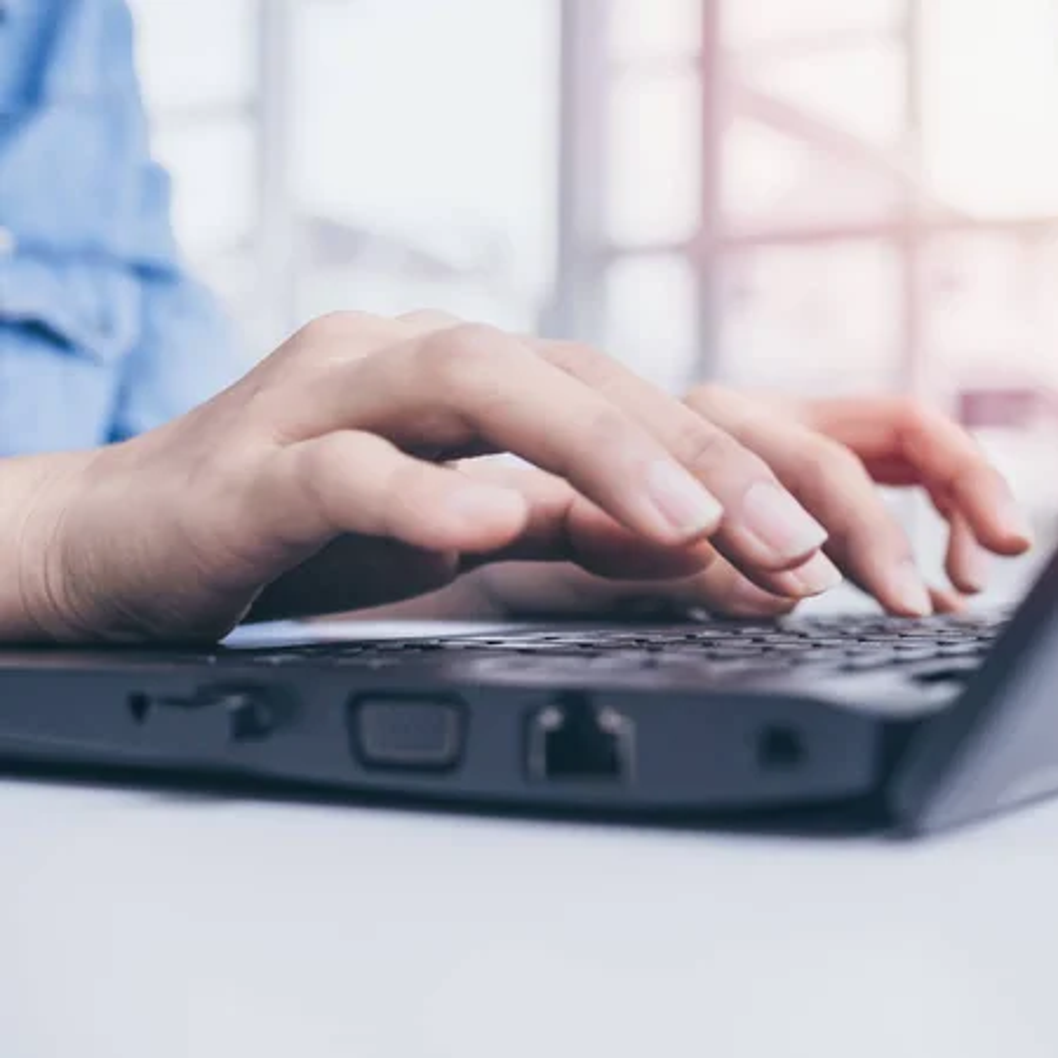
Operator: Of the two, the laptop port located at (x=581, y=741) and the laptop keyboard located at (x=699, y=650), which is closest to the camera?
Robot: Pretty sure it's the laptop port.
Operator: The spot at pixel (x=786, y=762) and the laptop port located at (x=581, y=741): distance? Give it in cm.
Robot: Roughly 3.3cm.
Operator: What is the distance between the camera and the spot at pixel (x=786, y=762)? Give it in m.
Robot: Estimated at 0.307m.
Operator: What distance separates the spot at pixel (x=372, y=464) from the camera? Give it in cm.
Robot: The camera is 38.6cm from the spot at pixel (x=372, y=464).
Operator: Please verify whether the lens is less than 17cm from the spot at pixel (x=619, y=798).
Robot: no
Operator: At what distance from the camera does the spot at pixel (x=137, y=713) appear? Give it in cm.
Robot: It's roughly 35.1cm from the lens.
